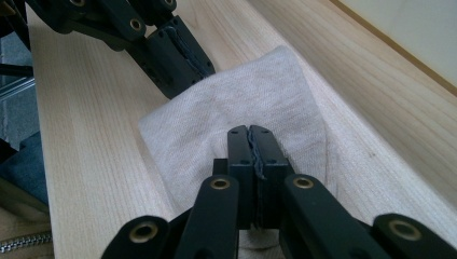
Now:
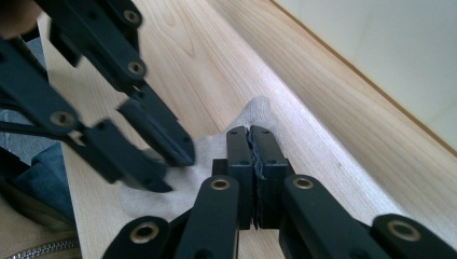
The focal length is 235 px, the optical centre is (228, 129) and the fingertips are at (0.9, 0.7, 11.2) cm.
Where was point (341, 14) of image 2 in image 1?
out of view
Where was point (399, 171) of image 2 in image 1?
[449, 163]
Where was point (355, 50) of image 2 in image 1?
[391, 20]
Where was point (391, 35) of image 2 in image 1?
out of view
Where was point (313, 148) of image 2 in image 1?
[339, 134]
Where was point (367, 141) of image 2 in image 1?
[406, 127]
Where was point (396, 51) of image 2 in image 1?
out of view
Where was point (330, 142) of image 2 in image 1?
[360, 128]
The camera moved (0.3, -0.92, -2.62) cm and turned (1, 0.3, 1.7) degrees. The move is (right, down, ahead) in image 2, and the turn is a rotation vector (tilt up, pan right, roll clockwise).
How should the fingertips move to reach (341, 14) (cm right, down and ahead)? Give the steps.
In image 1: out of view, so can't triangulate
Depth: about 14.2 cm
Right of the camera = (x - centre x) * depth / focal length = (341 - 228) * 14.2 / 235 = 6.8 cm
Down from the camera = (y - centre y) * depth / focal length = (14 - 129) * 14.2 / 235 = -6.9 cm
Offset = (right, down, depth) - fingertips = (6.8, -6.9, 14.2) - (0.9, 0.7, 11.2) = (5.9, -7.6, 3.0) cm
Between the fingers? no
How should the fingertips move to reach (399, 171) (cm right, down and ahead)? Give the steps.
In image 1: (449, 163)
Lens distortion: small
With the camera's turn undone = (449, 163) rotated by (-1, -0.3, -1.7) degrees = (448, 160)
Shift in x = 448 - 399 = 49 px
Pixels from centre = 448 - 228 = 220 px
Depth = (focal length * move right - pixels from centre * move ahead) / shift = (235 * 0.3 - 220 * (-2.62)) / 49 = (70.5 - (-576.4)) / 49 = 646.9 / 49 = 13.2 cm
Right of the camera = (x - centre x) * depth / focal length = (399 - 228) * 13.2 / 235 = 9.6 cm
Down from the camera = (y - centre y) * depth / focal length = (171 - 129) * 13.2 / 235 = 2.4 cm
Offset = (right, down, depth) - fingertips = (9.6, 2.4, 13.2) - (0.9, 0.7, 11.2) = (8.7, 1.7, 2.0) cm
Between the fingers? no
